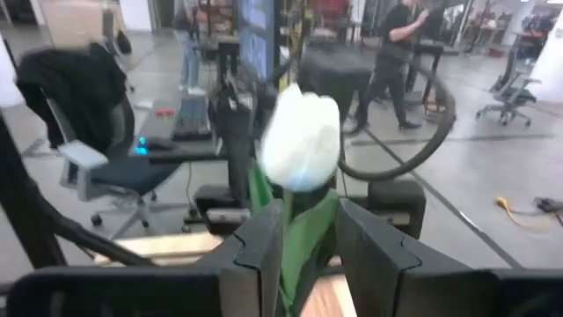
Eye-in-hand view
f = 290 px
- the white tulip seen at <301, 142> forward separation from the gripper tips along the approach axis: 0.03 metres
